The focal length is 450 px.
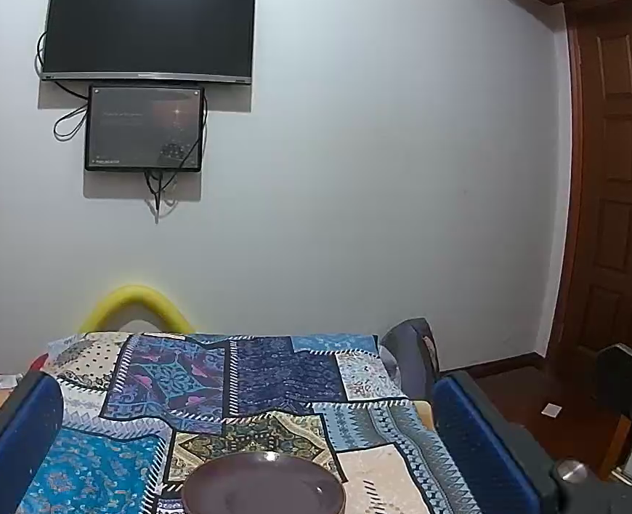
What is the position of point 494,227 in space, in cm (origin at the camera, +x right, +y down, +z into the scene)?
(86.1, -13.7, 202.8)

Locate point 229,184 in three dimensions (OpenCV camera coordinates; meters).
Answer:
(-0.305, -0.258, 1.550)

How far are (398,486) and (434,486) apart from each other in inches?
1.96

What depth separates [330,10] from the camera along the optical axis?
1.56 meters

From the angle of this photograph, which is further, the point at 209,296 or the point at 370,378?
the point at 209,296

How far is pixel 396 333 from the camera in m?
1.77

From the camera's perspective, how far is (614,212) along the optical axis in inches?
71.69

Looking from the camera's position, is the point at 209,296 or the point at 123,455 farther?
the point at 209,296

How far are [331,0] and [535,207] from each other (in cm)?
142.1

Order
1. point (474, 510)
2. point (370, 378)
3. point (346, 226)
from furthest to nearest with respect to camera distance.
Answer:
point (346, 226) > point (370, 378) > point (474, 510)

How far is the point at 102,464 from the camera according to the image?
1.593ft

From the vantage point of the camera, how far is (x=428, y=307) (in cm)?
196.9

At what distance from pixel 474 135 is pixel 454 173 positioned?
0.697 ft

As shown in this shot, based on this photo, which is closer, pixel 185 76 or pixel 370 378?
pixel 370 378

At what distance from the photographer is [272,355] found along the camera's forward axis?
867 mm

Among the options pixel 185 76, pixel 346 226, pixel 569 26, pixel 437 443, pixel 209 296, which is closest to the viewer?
pixel 437 443

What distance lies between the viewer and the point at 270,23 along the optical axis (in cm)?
149.1

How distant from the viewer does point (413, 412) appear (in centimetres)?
75.2

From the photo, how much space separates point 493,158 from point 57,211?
185.5cm

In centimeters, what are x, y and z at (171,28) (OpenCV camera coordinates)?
(-46.4, -77.2, 130.9)

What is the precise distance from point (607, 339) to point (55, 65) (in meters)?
2.62

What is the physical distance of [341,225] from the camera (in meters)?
1.73

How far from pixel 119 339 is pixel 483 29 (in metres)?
2.01
